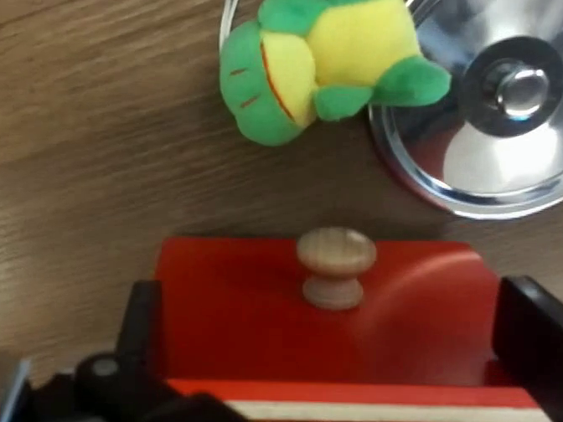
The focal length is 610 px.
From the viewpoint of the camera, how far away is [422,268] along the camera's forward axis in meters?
0.218

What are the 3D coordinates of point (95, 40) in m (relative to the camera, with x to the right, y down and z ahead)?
(-0.065, -0.059, 0.212)

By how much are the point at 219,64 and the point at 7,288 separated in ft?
0.422

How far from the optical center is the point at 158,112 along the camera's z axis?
222 millimetres

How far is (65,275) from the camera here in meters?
0.247

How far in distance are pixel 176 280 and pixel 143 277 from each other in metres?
0.052

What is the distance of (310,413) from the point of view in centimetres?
14.9

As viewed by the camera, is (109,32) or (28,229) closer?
(109,32)

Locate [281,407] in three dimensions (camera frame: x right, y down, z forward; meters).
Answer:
(0.000, 0.048, 0.148)

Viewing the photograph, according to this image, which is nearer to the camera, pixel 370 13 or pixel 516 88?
pixel 370 13

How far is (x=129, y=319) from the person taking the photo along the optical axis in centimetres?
13.3

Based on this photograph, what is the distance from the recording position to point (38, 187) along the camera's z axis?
9.11 inches

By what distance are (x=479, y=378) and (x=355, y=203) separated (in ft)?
0.312

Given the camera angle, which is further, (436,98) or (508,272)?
(508,272)

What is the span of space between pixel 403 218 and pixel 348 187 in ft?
0.082

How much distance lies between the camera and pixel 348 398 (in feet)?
0.487

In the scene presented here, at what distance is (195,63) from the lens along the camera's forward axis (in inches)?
8.50
